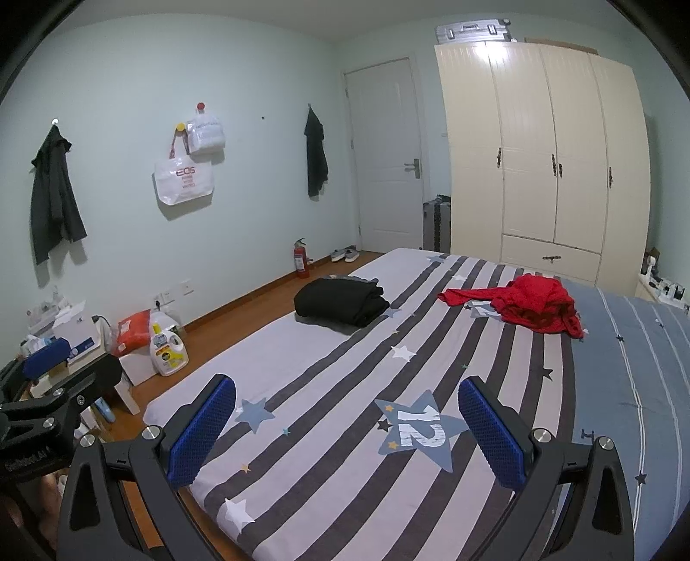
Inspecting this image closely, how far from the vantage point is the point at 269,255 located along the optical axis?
2230mm

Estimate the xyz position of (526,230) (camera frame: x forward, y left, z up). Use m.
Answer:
(1.425, -1.221, 0.453)

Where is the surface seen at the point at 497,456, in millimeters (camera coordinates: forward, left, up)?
(68, -53, -55)

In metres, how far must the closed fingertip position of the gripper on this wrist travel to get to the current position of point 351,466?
0.36

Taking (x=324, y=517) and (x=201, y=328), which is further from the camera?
(x=201, y=328)

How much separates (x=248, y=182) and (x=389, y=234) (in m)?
1.55

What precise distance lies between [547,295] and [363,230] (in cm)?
248.3

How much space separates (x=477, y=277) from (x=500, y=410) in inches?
42.69

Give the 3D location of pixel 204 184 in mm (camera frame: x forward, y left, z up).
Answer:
(1526, 968, 785)

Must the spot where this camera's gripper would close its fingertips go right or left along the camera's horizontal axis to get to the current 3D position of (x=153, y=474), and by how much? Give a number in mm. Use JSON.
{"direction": "left", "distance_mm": 53}

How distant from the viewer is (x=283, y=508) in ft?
1.03

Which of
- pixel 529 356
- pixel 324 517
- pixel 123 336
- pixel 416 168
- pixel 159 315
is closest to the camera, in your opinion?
pixel 324 517

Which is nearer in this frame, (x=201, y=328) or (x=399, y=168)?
(x=201, y=328)

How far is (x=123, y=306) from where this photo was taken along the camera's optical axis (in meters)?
1.29

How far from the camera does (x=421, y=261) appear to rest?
4.108 feet

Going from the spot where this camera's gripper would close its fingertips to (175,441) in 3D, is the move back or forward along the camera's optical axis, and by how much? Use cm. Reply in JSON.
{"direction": "back", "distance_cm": 6.6}

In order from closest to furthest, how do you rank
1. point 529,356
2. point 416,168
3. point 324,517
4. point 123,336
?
point 324,517 < point 529,356 < point 123,336 < point 416,168

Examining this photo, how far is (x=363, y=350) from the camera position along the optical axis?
68.6 centimetres

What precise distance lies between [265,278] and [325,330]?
1605 mm

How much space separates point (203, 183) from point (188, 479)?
1925 mm

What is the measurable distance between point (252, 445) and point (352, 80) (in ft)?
10.45

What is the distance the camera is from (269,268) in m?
2.26

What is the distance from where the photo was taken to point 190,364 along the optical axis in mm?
1373

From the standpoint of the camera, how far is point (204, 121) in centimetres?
133.0

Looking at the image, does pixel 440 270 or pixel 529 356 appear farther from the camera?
pixel 440 270

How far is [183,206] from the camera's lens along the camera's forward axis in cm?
150.0

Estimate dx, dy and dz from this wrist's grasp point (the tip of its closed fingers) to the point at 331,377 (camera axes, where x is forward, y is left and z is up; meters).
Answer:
(0.470, 0.030, -0.150)
